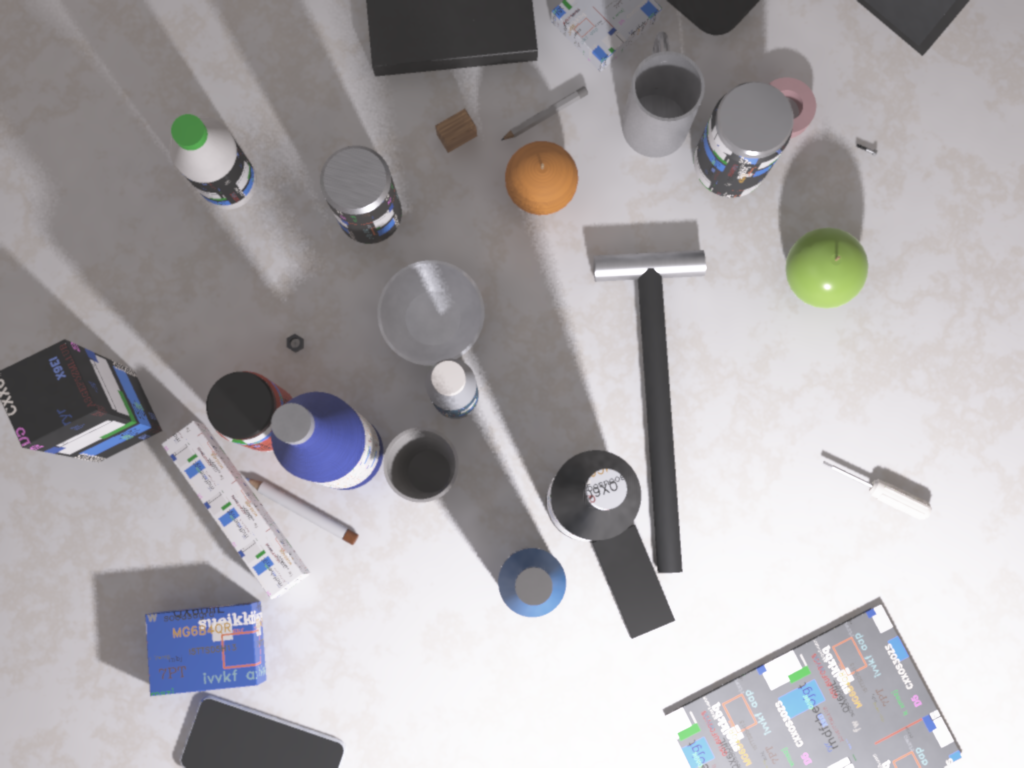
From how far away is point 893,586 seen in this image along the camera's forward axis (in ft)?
3.95

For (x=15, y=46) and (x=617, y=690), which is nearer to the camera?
(x=617, y=690)

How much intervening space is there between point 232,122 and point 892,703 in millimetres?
879

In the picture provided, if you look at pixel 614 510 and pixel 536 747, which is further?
pixel 536 747

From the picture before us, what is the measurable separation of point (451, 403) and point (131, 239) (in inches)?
15.51

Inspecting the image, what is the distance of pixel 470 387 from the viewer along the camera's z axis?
1.12 metres

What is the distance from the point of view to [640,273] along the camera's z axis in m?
1.22

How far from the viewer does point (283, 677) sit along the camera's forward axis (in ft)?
3.91

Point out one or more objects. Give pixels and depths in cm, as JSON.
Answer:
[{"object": "jar", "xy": [245, 408], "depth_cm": 109.9}, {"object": "mug", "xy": [664, 97], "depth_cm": 126.4}]

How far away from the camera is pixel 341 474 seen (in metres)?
1.05

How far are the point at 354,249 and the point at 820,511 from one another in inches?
21.15

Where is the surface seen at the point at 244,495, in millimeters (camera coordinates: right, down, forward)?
(-256, 107, 1169)

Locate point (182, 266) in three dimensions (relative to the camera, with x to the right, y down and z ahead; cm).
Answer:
(-33.6, -12.0, 124.6)

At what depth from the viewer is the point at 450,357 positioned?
1.21 metres

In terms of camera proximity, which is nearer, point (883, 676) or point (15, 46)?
point (883, 676)

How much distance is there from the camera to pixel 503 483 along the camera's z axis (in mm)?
1217

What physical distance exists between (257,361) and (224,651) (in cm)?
28.7

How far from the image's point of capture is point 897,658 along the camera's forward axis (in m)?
1.18
